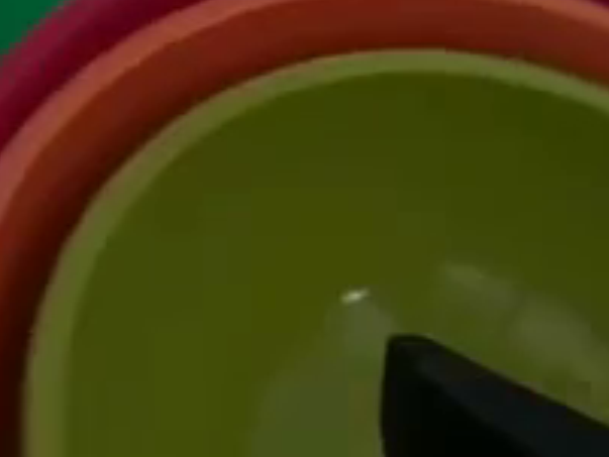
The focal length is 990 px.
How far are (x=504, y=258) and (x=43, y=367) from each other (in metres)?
0.126

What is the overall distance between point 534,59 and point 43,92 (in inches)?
4.75

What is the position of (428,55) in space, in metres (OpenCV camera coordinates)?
(0.029, -0.042, 0.251)

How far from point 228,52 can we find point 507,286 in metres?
0.092

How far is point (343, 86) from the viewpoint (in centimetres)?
24.6

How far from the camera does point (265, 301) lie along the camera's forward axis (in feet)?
0.825

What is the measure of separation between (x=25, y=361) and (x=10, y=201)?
34 mm

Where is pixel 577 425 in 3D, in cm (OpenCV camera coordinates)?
(2.2, 1.6, 9.0)

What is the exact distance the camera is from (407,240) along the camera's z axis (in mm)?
265

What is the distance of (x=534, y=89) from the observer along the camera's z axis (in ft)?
0.827

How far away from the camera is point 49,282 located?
210 mm

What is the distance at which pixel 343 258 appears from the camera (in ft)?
0.862

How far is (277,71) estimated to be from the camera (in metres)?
0.246

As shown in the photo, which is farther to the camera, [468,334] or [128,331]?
[468,334]

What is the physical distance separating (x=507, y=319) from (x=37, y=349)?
0.125 metres

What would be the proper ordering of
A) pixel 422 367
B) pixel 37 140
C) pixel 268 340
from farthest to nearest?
pixel 268 340
pixel 37 140
pixel 422 367

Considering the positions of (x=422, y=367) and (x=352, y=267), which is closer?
(x=422, y=367)

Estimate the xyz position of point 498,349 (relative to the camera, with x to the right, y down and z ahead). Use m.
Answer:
(0.046, 0.030, 0.263)

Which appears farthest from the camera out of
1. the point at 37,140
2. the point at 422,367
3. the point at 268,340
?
the point at 268,340

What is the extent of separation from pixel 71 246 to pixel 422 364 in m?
0.119

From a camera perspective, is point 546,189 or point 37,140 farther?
point 546,189

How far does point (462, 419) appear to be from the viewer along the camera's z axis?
9.3 cm

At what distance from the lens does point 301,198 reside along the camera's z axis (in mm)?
253
